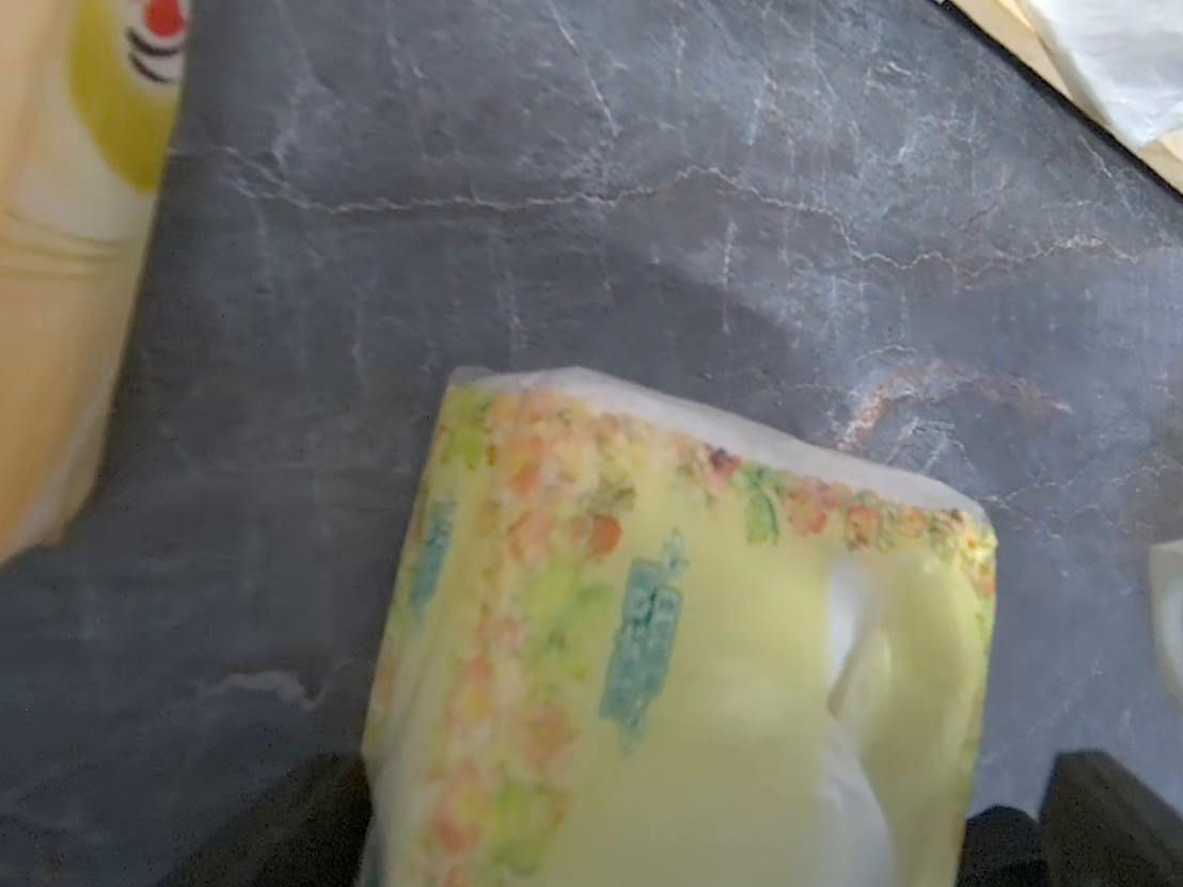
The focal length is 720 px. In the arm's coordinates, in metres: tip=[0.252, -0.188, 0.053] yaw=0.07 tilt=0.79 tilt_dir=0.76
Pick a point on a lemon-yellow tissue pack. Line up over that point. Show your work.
Lemon-yellow tissue pack: pixel (580, 679)
Spot straight below the gripper: (550, 689)
Error right in the picture ~ -0.022 m (measured parallel to the ground, though from here the point appears right of the landing spot)
Error up in the picture ~ 0.022 m
Picture right, in the arm's axes = (cos(yaw), sin(yaw)) = (cos(0.07), sin(0.07)) = (0.998, 0.070)
Picture up, in the arm's axes = (-sin(yaw), cos(yaw)) = (-0.070, 0.998)
Move = error right * picture right + error up * picture up = -0.022 * (0.998, 0.070) + 0.022 * (-0.070, 0.998) = (-0.023, 0.020) m
Goal = tip + move = (0.252, -0.188) + (-0.023, 0.020) = (0.229, -0.168) m
Distance to move = sqrt((-0.023)**2 + 0.020**2) = 0.030 m
Lined up before moving (within 0.02 m)? 0.030 >= 0.02, so no
